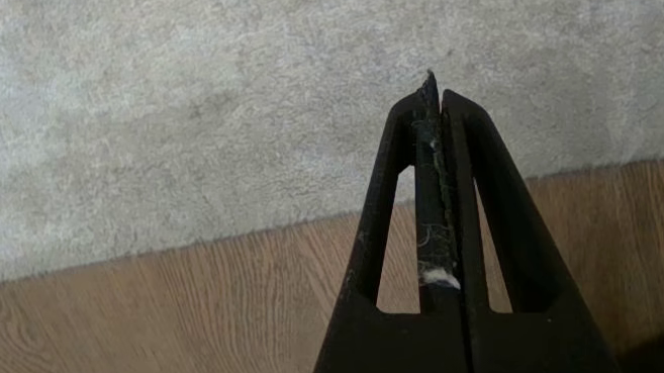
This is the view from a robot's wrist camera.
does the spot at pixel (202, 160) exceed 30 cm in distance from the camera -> Yes
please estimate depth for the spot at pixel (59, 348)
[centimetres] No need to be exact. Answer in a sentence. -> Along the camera's viewing axis, the spot at pixel (59, 348) is 62 cm out.
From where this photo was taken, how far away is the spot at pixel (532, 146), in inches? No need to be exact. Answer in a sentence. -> Looking through the camera, the spot at pixel (532, 146) is about 18 in away.
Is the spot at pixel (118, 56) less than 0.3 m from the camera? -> No
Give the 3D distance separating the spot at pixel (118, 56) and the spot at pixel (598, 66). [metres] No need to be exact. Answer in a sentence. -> In the real scene, the spot at pixel (118, 56) and the spot at pixel (598, 66) are separated by 0.34 m, point to point.
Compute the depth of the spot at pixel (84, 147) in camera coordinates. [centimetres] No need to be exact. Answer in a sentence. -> The distance from the camera to the spot at pixel (84, 147) is 51 cm.
